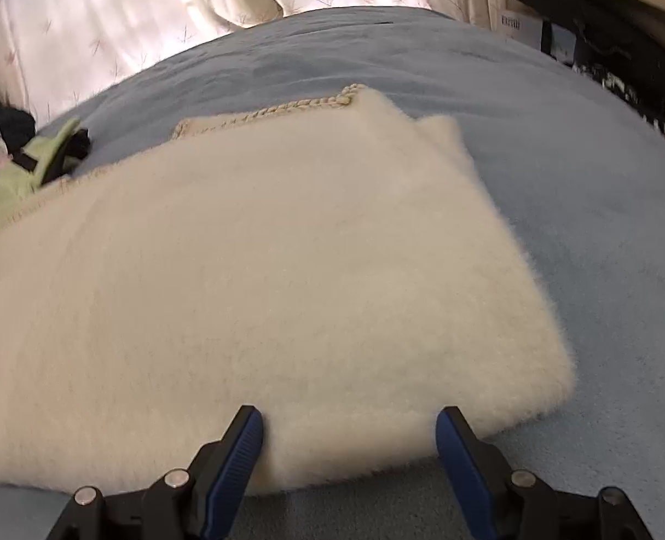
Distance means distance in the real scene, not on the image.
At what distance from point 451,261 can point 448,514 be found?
0.098 m

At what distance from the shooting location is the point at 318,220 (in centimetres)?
16.9

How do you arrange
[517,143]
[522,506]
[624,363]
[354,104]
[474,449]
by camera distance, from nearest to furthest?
[522,506], [474,449], [624,363], [517,143], [354,104]

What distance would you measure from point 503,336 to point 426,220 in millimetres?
68

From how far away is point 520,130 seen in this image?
0.250m

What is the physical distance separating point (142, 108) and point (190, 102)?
0.427ft

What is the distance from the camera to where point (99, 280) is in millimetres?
155

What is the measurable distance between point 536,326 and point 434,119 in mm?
178

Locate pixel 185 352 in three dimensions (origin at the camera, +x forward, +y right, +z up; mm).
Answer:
(126, -61, -32)

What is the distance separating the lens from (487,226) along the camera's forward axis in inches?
5.54

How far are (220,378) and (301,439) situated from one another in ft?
0.132

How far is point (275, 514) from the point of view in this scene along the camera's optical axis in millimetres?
92

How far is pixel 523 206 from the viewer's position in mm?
184

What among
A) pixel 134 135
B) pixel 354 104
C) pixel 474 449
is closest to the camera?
pixel 474 449

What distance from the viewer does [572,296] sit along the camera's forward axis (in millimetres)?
137

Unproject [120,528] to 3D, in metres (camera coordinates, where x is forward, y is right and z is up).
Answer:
(0.050, -0.053, -0.059)

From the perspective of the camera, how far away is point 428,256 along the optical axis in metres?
0.139

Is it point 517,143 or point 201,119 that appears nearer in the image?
point 517,143

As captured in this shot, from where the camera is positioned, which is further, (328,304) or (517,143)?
(517,143)

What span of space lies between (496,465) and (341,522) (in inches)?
2.24

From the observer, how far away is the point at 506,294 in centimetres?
11.7

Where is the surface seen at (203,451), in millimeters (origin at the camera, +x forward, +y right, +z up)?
(80, -37, -50)

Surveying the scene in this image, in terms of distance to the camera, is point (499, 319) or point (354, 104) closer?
point (499, 319)
